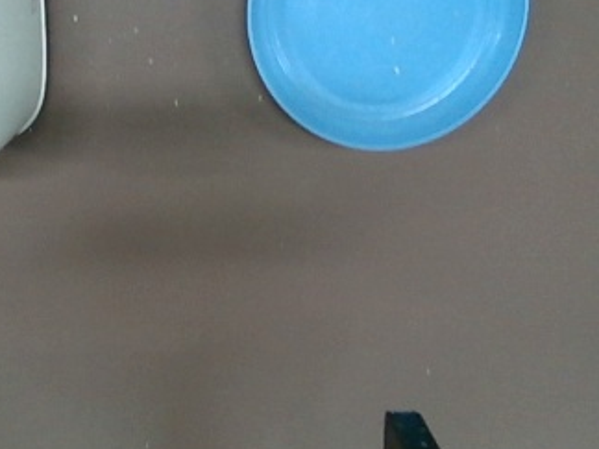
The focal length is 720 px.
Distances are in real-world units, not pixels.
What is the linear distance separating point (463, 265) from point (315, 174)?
0.485ft

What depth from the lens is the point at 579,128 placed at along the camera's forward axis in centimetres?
57.6

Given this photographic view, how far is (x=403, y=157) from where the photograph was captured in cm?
56.7

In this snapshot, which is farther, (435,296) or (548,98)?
(435,296)

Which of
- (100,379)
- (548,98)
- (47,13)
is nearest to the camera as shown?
(47,13)

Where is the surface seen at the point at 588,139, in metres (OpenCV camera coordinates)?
(0.224, -0.068, 0.581)

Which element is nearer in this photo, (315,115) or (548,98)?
(315,115)

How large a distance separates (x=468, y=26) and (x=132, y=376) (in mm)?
390

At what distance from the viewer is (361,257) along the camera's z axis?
59.5 cm

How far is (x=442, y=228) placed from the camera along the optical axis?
594 mm

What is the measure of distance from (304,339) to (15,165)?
0.28 m

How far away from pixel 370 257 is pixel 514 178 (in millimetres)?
129

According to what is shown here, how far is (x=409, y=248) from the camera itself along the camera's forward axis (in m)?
0.60

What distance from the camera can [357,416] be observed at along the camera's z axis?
2.143 feet

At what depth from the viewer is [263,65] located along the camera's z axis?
50.0 centimetres

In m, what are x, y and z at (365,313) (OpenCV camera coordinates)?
(0.053, 0.072, 0.615)

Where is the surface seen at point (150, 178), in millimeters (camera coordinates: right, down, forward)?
(-115, -36, 546)

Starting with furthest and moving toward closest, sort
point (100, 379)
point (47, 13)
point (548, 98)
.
point (100, 379) → point (548, 98) → point (47, 13)

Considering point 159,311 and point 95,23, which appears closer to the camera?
point 95,23

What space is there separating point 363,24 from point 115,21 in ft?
0.59

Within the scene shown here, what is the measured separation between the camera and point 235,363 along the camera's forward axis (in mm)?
618

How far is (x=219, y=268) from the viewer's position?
1.911ft

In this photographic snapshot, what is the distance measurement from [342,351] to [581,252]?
212 mm
